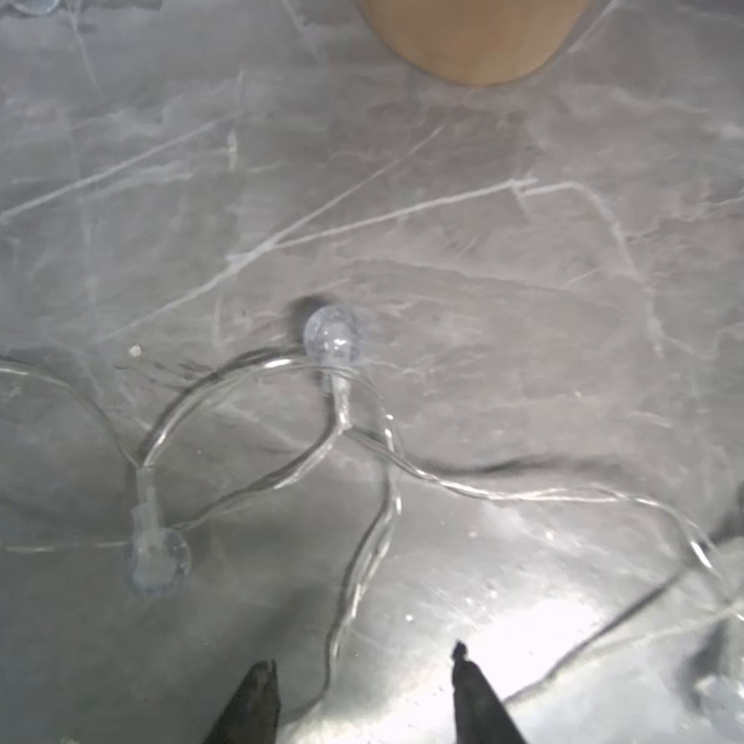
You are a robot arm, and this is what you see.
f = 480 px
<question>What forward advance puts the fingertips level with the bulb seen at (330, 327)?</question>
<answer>6.9 cm</answer>
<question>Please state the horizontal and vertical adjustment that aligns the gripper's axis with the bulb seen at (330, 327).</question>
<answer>Left by 1.2 cm, up by 4.8 cm</answer>
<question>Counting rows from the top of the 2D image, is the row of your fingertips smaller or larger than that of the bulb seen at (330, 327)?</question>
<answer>Larger</answer>
